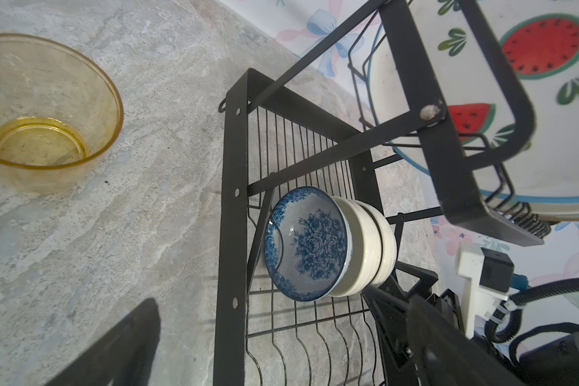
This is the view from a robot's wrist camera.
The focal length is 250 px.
Turn this picture through a half turn: is the translucent amber tumbler seen at (37, 137) then on the left or right of it?
Answer: right
If I flick the translucent amber tumbler seen at (37, 137) sideways toward whichever left-or-right border of the image is closest, does it go right or left?
Answer: left
